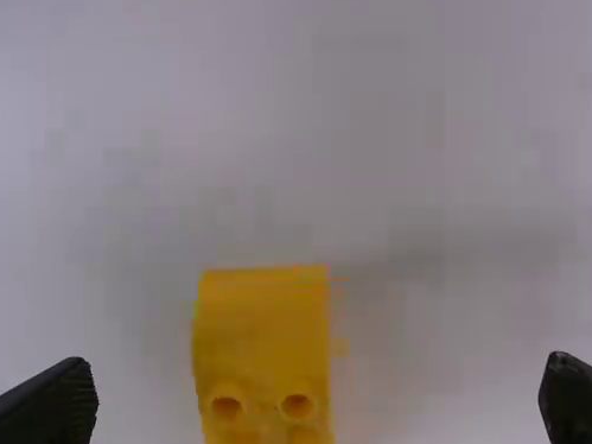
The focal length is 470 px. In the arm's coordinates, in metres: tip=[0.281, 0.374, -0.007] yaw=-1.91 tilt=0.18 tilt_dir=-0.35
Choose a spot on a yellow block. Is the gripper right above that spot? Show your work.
Yellow block: at (266, 378)
Where the gripper would land: (316, 366)
Offset right in the picture: about -0.011 m
Offset up in the picture: about -0.003 m
Picture right, in the arm's axes = (cos(yaw), sin(yaw)) = (cos(-1.91), sin(-1.91)) = (-0.333, -0.943)
Picture up, in the arm's axes = (-sin(yaw), cos(yaw)) = (0.943, -0.333)
Move = offset right * picture right + offset up * picture up = -0.011 * (-0.333, -0.943) + (-0.003) * (0.943, -0.333) = (0.001, 0.011) m
Goal = tip + move = (0.281, 0.374) + (0.001, 0.011) = (0.282, 0.385) m
Distance to move = sqrt(0.001^2 + 0.011^2) = 0.011 m
Lined up (within 0.02 m)? 0.011 < 0.02, so yes
